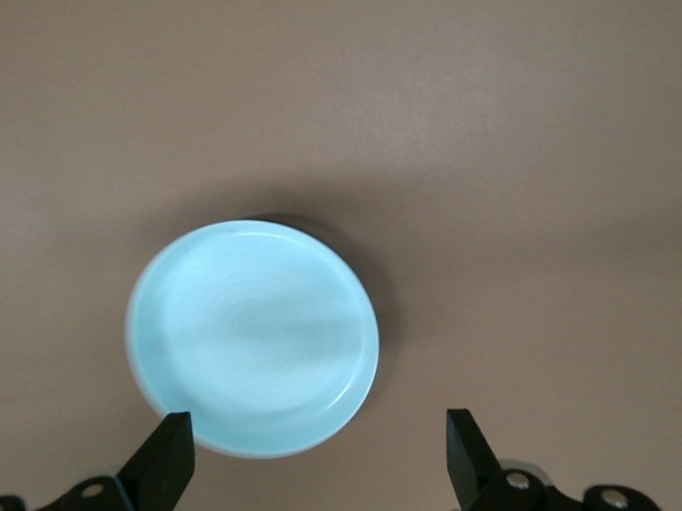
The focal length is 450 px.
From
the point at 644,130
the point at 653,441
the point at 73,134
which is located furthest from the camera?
the point at 653,441

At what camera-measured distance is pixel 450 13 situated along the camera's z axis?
287mm

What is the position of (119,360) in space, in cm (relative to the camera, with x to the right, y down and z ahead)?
(-17.6, 8.4, 35.4)

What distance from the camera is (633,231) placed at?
30.9cm

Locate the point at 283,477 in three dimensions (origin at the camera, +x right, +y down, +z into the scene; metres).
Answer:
(-0.048, 0.184, 0.368)

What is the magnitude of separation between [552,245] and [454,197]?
0.260ft

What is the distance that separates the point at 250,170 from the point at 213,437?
0.209 metres

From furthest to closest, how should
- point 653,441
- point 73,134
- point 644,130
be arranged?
point 653,441, point 73,134, point 644,130

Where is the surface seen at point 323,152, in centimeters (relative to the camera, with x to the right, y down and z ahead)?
(-1.2, -7.2, 31.1)

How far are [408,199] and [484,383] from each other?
15.4 cm

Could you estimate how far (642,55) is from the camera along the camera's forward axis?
28.5cm

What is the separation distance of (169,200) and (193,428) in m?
0.178

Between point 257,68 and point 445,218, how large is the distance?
16.6 cm

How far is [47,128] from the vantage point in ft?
1.045

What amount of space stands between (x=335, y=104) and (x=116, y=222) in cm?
18.2

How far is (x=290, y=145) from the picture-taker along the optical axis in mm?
312

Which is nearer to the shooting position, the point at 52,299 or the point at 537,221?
the point at 537,221

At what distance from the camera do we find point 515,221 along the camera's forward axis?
0.313m

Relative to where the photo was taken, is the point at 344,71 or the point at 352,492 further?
the point at 352,492

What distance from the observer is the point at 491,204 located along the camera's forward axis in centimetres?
31.1

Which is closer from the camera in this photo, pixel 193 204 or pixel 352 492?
pixel 193 204

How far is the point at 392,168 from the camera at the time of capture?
0.311 metres

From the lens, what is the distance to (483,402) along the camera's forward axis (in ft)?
1.126
